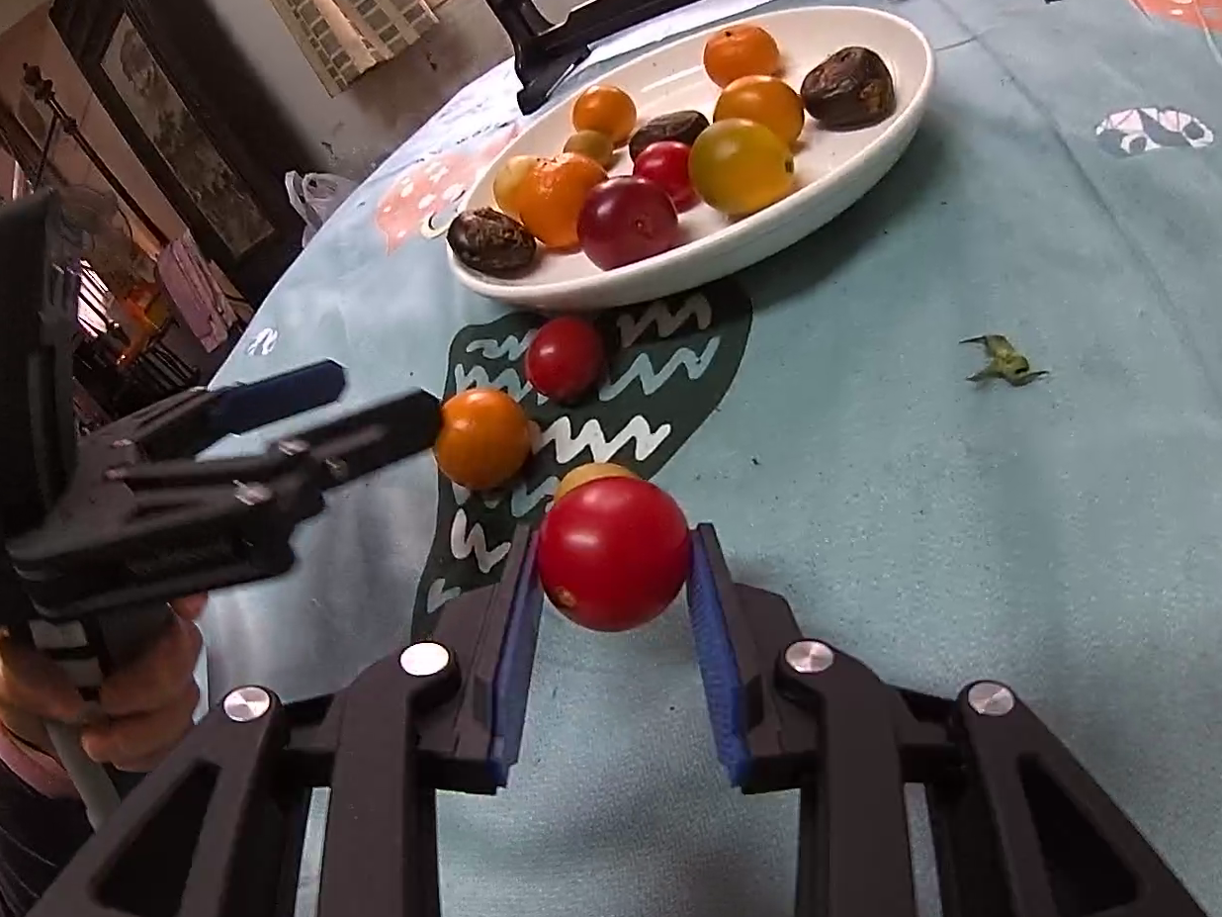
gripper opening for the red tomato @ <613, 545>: 1 inch
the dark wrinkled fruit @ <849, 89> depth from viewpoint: 9 inches
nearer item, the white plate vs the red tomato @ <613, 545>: the red tomato
